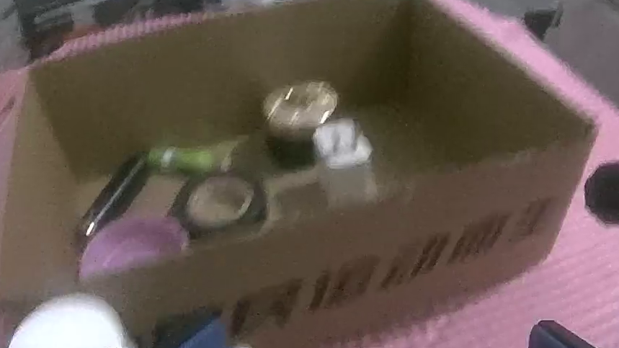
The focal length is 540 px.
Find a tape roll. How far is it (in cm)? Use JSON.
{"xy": [213, 203], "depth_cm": 37.0}
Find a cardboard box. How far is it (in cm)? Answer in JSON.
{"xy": [193, 76], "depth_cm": 38.5}
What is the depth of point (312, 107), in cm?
39.8
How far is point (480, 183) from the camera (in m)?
0.26
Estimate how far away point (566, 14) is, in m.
0.86
